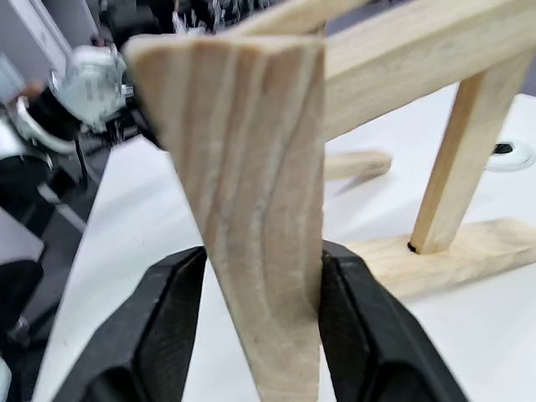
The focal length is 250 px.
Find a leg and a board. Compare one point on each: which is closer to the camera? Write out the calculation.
Leg: at (461, 158), depth ~ 13.9 cm
Board: at (242, 183), depth ~ 6.4 cm
Comparison: 6.4 < 13.9
Closer to the camera: board
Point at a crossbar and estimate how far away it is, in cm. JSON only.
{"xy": [419, 59], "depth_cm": 9.1}
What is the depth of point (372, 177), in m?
0.303
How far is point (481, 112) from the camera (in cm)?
12.2
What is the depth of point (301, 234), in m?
0.071
